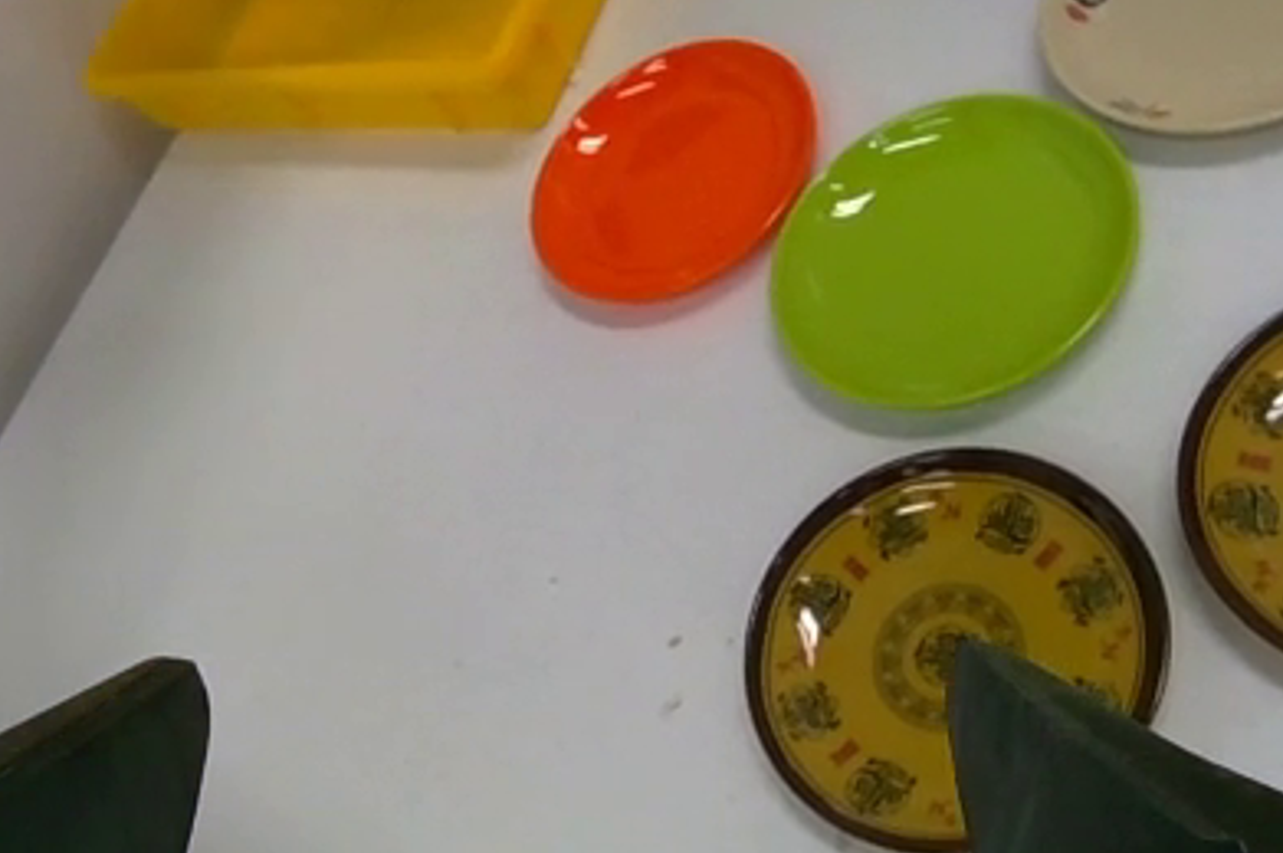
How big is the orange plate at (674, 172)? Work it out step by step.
True size: about 14.9 cm
Edges: (542, 261), (804, 86)
Apparent size = sqrt((804 - 542)^2 + (261 - 86)^2) = 315 px
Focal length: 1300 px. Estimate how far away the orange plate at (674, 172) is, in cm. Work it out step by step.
Distance = focal length * true size / apparent size = 1300 * 14.9 / 315 = 61.5 cm
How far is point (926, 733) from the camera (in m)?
0.459
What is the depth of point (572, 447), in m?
0.595
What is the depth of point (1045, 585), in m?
0.461
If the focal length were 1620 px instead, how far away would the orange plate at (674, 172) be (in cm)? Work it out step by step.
Distance = focal length * true size / apparent size = 1620 * 14.9 / 315 = 76.6 cm
